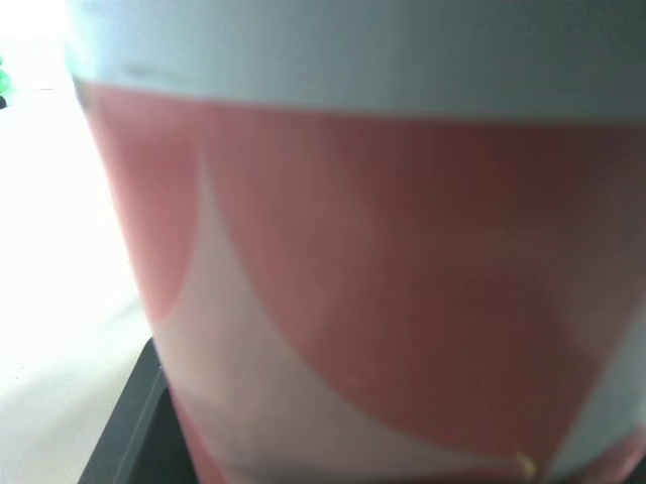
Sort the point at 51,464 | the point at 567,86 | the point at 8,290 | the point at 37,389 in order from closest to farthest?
1. the point at 567,86
2. the point at 51,464
3. the point at 37,389
4. the point at 8,290

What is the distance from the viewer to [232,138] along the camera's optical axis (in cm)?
5.9

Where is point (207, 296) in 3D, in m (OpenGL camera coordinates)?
(-0.018, -0.009, -0.063)

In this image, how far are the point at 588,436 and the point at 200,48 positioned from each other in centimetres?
10.0

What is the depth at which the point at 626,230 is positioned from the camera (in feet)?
0.201

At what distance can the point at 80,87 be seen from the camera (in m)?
0.086

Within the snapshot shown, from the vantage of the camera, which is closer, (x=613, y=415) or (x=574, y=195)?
(x=574, y=195)

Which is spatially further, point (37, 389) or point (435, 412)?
point (37, 389)

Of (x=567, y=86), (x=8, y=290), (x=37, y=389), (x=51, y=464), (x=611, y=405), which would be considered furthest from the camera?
(x=8, y=290)

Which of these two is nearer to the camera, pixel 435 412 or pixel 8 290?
pixel 435 412

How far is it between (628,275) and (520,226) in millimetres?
26

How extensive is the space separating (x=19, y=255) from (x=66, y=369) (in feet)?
0.314

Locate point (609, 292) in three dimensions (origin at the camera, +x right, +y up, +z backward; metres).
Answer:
(0.046, -0.008, -0.064)

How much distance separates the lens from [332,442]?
0.060 m

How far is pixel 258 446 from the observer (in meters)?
0.064

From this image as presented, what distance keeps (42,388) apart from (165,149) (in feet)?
0.352

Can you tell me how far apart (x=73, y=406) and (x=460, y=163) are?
131 millimetres

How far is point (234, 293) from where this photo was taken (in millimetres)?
60

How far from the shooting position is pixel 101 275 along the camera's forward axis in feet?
0.576

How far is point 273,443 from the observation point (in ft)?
0.207

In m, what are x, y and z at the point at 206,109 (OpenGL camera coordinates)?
(-0.018, 0.021, -0.062)

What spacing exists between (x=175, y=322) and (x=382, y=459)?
4.0 cm

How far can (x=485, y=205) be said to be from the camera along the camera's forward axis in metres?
0.054
